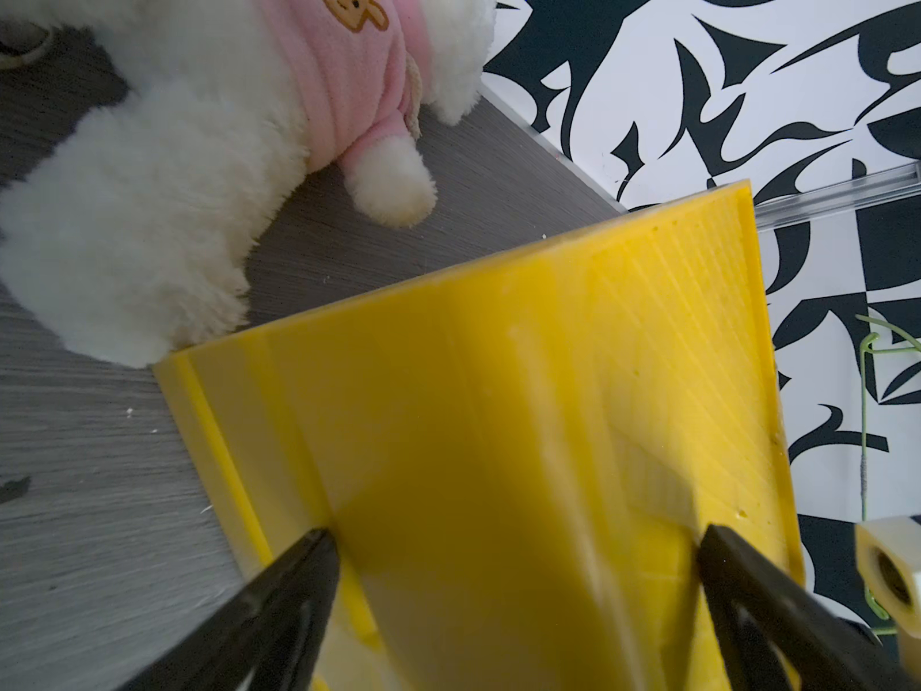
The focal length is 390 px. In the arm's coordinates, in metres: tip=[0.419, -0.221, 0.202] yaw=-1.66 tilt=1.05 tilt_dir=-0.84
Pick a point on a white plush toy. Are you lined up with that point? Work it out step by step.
White plush toy: pixel (272, 87)
Spot straight below the gripper: (511, 550)
Offset right in the picture ~ -0.039 m
Offset up in the picture ~ 0.156 m
Picture right, in the arm's axes = (cos(yaw), sin(yaw)) = (cos(-1.66), sin(-1.66)) = (-0.089, -0.996)
Picture up, in the arm's axes = (-sin(yaw), cos(yaw)) = (0.996, -0.089)
Move = offset right * picture right + offset up * picture up = -0.039 * (-0.089, -0.996) + 0.156 * (0.996, -0.089) = (0.159, 0.025) m
Goal = tip + move = (0.419, -0.221) + (0.159, 0.025) = (0.578, -0.196) m
Length of the move = sqrt(0.159**2 + 0.025**2) = 0.161 m
Lined up (within 0.02 m)? 0.161 >= 0.02, so no
